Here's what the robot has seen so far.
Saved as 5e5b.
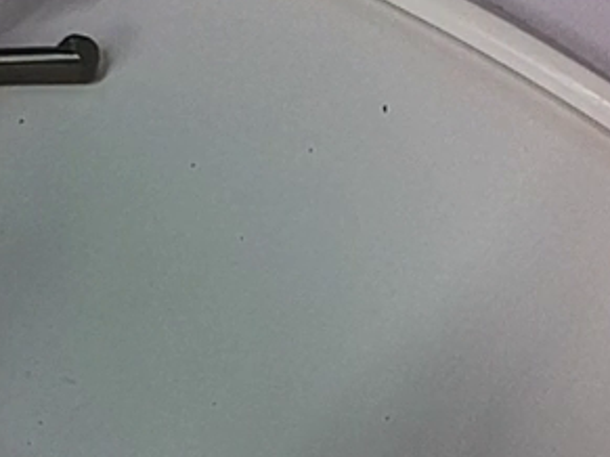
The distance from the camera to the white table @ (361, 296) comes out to 0.352 m.
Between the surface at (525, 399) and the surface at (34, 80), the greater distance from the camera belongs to the surface at (34, 80).
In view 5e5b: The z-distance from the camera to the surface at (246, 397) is 0.323 m.
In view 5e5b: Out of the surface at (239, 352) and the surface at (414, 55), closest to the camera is the surface at (239, 352).
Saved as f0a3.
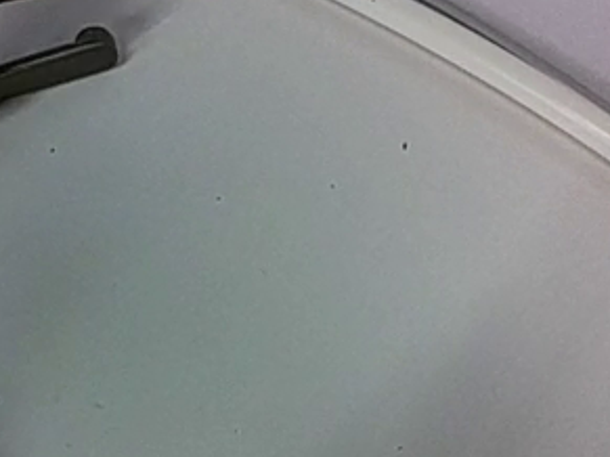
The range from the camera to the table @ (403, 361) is 0.356 m.
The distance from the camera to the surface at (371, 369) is 0.353 m.
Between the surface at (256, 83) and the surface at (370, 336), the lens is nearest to the surface at (370, 336).
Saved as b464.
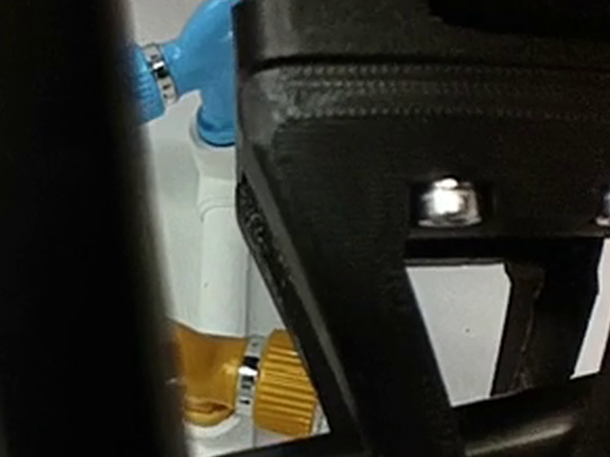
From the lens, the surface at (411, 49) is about 0.068 m away.
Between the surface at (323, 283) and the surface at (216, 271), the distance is 0.315 m.
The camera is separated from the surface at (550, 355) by 0.117 m.
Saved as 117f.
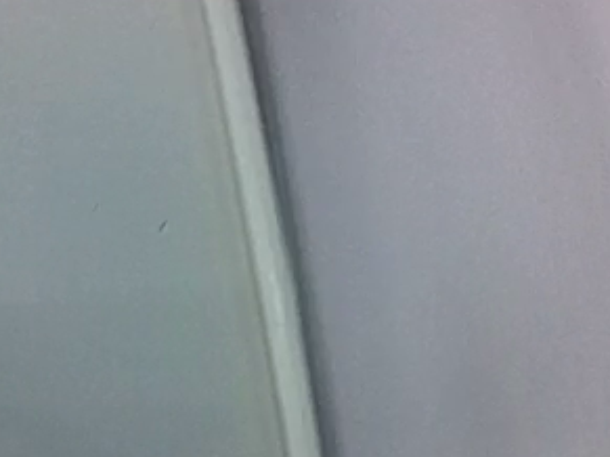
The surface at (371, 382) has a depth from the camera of 0.555 m.
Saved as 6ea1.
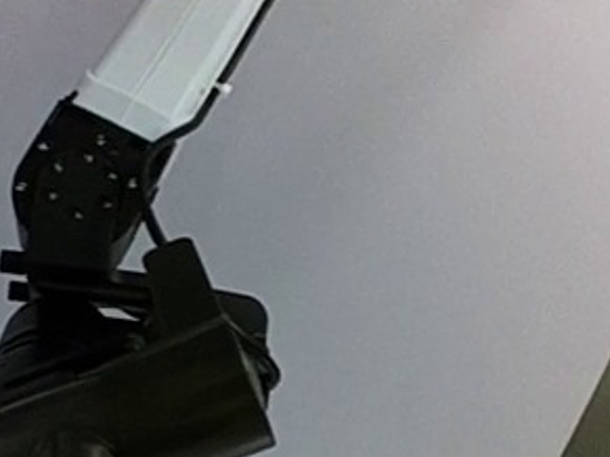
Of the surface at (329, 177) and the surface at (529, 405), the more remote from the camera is the surface at (529, 405).
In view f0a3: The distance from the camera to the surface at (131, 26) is 0.475 m.
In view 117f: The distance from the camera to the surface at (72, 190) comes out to 0.437 m.
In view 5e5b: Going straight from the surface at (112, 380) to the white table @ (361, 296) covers 0.127 m.
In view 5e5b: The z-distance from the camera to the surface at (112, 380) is 0.323 m.
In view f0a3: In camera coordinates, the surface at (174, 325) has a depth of 0.362 m.
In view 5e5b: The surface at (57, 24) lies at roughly 0.441 m from the camera.
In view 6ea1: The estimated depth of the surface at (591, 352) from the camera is 0.786 m.
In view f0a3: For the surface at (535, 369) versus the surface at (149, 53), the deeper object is the surface at (149, 53).
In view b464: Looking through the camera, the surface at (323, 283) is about 0.070 m away.
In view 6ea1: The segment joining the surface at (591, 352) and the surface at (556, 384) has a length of 0.056 m.
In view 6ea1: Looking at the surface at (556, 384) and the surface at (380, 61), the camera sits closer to the surface at (380, 61).
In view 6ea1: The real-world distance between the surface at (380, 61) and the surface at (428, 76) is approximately 0.048 m.
